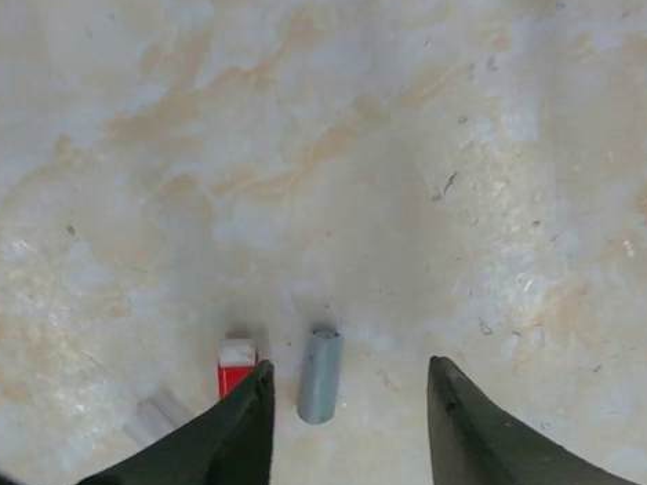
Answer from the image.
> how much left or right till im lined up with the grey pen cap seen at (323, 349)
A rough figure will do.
left by 1 cm
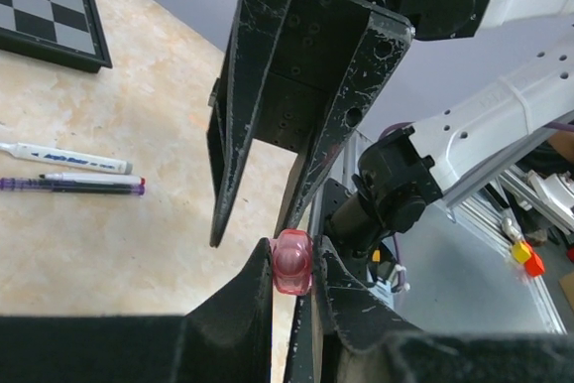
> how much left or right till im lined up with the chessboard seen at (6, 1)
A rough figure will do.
left by 28 cm
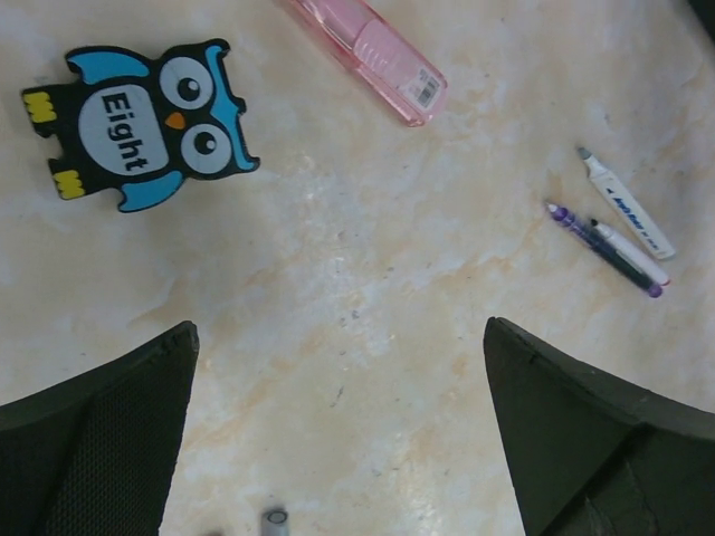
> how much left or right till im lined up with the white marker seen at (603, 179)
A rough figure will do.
right by 15 cm
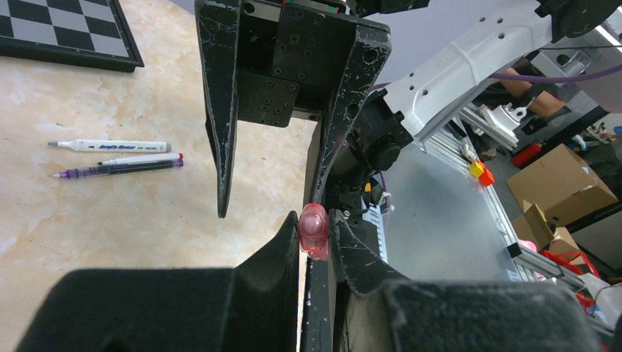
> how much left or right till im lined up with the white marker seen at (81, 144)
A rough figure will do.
left by 23 cm
